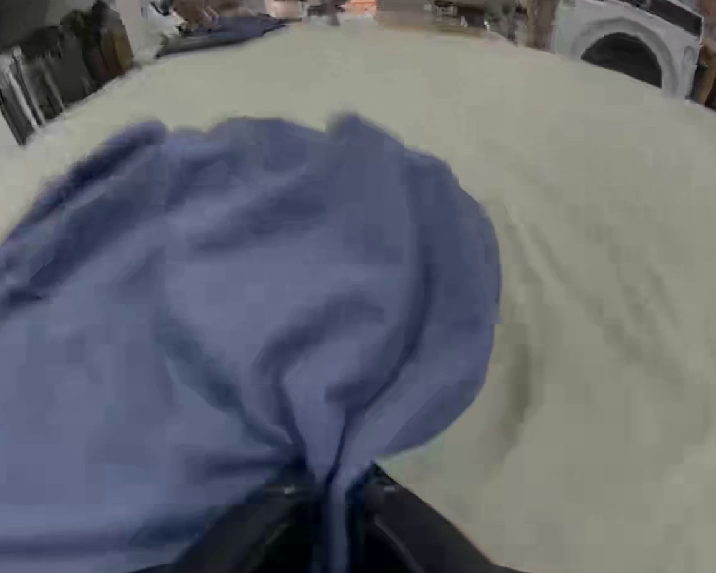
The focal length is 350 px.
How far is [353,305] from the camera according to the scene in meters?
0.136

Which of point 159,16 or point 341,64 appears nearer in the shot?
point 341,64

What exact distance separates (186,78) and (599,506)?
2.258 feet

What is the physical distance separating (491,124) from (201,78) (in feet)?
1.429

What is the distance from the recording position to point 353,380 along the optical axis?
11.9 cm

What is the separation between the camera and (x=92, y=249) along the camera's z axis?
17.3 centimetres

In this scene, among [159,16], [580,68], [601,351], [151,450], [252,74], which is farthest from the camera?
[159,16]

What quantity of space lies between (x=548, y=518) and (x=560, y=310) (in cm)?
10.1

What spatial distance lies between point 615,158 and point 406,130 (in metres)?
0.211

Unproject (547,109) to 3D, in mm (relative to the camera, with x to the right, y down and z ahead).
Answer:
(224, -207, 349)

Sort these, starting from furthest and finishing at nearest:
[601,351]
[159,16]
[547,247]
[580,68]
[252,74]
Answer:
1. [159,16]
2. [580,68]
3. [252,74]
4. [547,247]
5. [601,351]

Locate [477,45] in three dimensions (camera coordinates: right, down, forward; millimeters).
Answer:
(250, -487, 595)

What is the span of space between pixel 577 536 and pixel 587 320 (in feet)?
0.344

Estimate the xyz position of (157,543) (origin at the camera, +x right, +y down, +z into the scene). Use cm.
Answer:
(-7.2, 9.4, 9.3)

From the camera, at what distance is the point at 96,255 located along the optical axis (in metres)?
0.172

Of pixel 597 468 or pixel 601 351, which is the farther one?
pixel 601 351

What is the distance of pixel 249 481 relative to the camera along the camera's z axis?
106 millimetres

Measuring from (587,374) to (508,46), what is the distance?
78.3 cm

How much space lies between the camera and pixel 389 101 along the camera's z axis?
1.117ft

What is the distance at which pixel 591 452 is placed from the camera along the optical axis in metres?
0.118

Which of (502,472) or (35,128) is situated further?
(35,128)

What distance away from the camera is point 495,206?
218 mm

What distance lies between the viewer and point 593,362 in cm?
14.5
